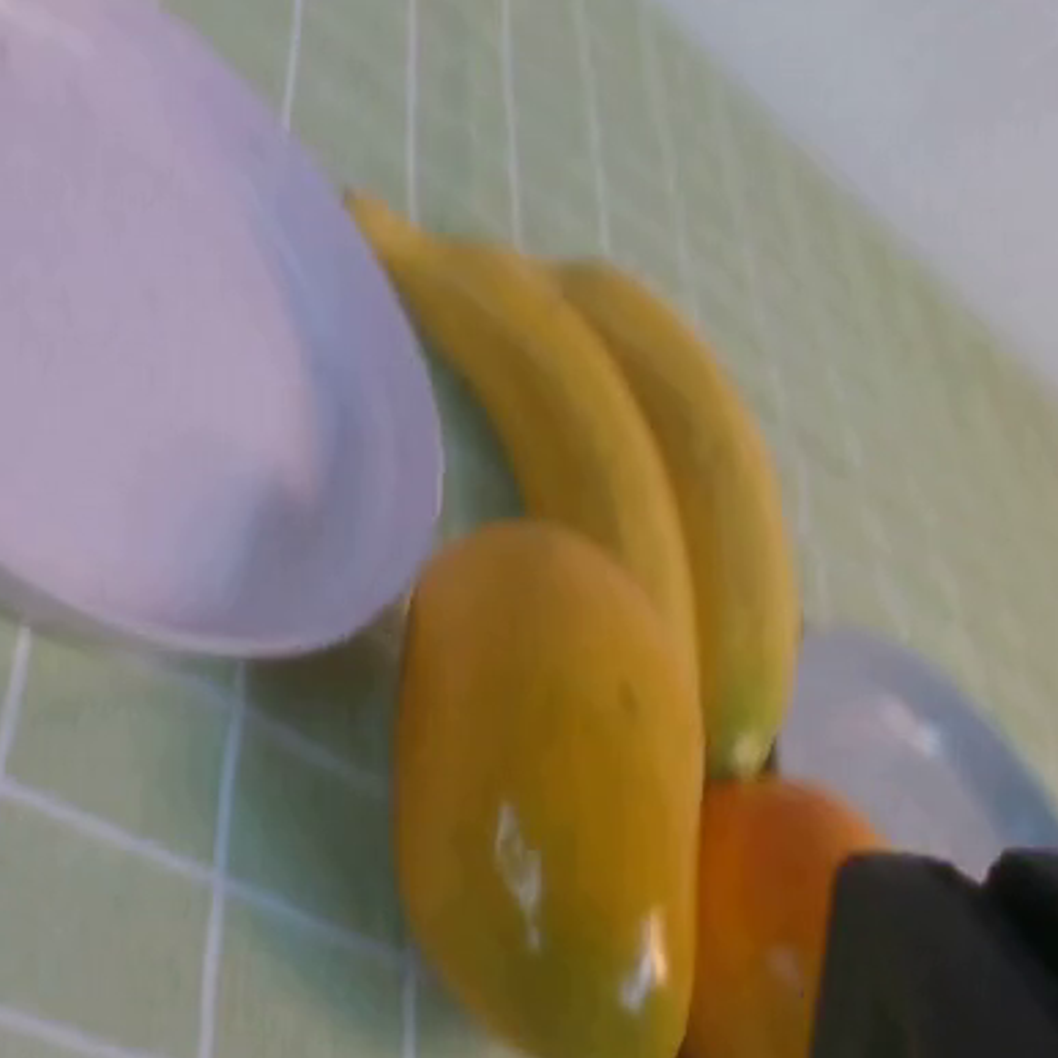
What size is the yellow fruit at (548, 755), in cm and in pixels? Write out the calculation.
Real span ≈ 11.0 cm
Edge pixels: (537, 1055), (557, 525)
Span in pixels = √((557 − 537)² + (1055 − 525)²) = 530 px
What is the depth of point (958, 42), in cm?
76.6
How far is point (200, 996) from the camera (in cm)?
28.6
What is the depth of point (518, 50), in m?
0.622
